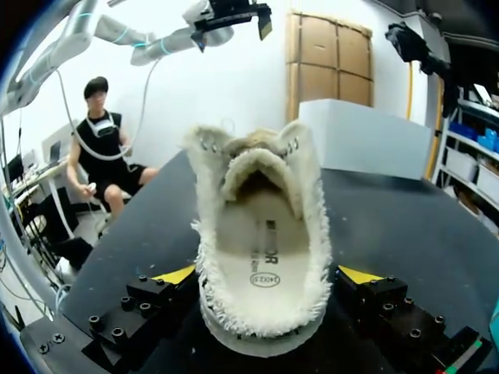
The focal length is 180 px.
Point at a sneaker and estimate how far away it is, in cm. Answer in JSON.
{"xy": [262, 260], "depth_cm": 11.1}
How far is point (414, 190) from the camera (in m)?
0.298
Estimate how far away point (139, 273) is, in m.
0.119
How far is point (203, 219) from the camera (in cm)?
9.5
